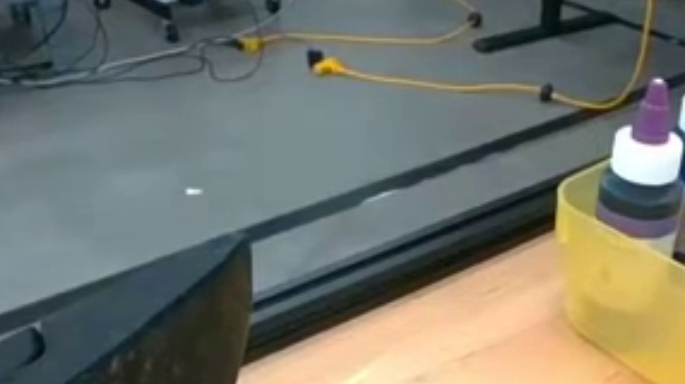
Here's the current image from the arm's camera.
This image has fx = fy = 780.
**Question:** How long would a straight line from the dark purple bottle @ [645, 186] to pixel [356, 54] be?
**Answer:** It's about 8.8 ft.

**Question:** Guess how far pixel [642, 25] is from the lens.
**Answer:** Its depth is about 9.8 ft.

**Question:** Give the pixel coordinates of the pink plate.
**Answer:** I can't spot any pink plate.

